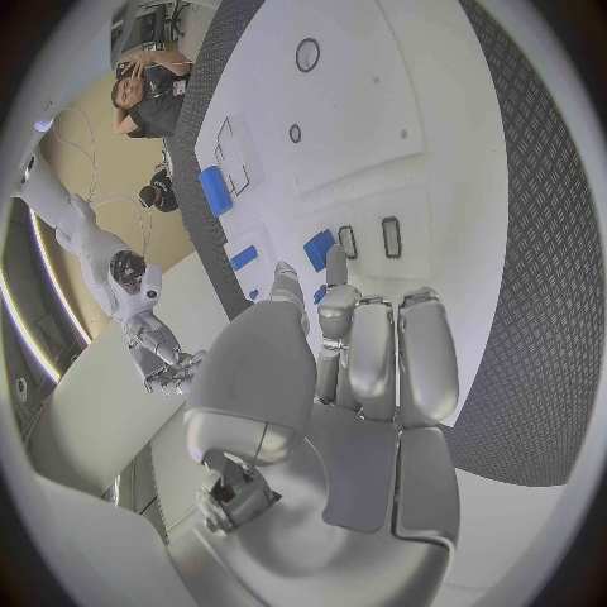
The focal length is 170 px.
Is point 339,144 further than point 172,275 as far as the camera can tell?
No

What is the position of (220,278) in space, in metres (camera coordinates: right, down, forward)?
(-0.265, -0.067, 0.484)

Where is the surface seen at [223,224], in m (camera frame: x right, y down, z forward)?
(-0.159, -0.124, 0.289)

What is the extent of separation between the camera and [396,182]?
90mm

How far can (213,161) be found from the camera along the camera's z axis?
21.2 centimetres

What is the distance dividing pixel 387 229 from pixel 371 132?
52 mm

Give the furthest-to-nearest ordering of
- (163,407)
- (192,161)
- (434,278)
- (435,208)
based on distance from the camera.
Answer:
(163,407) → (192,161) → (434,278) → (435,208)

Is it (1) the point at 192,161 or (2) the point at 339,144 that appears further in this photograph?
(1) the point at 192,161

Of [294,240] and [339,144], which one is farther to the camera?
[294,240]

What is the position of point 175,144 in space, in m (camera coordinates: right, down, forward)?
(-0.354, -0.346, 0.301)

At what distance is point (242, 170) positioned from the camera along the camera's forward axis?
0.16 meters

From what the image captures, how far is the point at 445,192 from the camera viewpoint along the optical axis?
0.07m

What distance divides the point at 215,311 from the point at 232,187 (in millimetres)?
1430

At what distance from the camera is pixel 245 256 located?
217 millimetres

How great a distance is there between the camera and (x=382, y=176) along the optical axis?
94 mm

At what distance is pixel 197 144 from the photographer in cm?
22.0

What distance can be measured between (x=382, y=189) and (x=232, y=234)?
0.26 m

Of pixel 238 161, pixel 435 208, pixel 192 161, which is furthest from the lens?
pixel 192 161

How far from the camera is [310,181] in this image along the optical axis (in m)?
0.13

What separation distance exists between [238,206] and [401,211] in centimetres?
22.0

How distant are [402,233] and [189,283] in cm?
152.2

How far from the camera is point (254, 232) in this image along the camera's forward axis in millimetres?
211

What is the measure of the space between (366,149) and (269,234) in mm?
147
